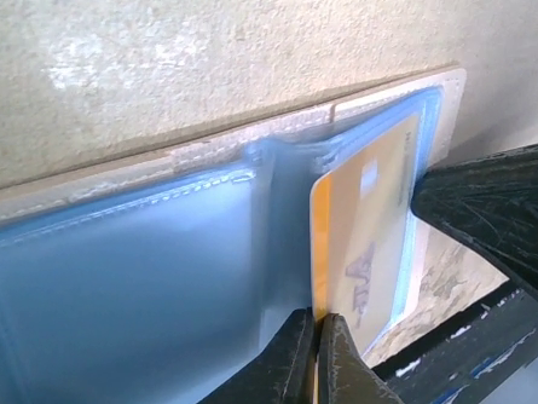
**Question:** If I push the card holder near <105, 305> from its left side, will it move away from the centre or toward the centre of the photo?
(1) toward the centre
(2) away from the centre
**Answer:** (1)

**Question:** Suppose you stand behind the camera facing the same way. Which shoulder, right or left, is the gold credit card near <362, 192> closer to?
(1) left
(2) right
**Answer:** (2)

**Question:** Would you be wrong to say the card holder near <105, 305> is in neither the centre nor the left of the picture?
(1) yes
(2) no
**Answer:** (1)

